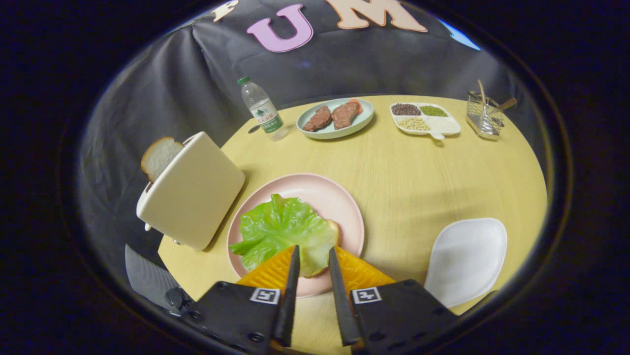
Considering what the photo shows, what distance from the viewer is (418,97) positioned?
41.0cm

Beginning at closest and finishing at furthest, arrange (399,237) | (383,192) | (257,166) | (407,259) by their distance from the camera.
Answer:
(407,259)
(399,237)
(383,192)
(257,166)

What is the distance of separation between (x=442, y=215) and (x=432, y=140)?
0.19m

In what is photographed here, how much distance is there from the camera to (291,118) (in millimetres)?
538

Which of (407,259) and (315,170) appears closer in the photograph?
(407,259)

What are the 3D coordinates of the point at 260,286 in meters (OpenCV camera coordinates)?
(-0.035, 0.070, 0.073)

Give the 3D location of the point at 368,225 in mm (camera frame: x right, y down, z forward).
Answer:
(65, 62, 200)

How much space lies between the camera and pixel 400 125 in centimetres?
29.7

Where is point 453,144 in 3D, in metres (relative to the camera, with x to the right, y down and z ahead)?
(0.280, -0.095, 0.240)

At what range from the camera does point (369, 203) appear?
0.22m

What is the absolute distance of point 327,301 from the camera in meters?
0.14

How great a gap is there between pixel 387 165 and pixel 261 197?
22.8 centimetres

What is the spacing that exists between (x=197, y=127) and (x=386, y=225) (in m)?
0.88

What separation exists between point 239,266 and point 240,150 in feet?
1.45

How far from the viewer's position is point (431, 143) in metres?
0.26

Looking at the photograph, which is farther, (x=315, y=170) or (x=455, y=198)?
(x=315, y=170)

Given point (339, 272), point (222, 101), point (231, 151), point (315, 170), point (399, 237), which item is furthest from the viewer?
point (222, 101)

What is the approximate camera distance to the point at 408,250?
0.516ft

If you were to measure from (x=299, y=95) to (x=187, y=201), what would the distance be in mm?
680

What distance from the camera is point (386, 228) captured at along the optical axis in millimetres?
188

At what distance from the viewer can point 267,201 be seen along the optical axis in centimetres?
26.9

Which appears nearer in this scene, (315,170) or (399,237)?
(399,237)

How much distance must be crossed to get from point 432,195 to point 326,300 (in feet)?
0.71
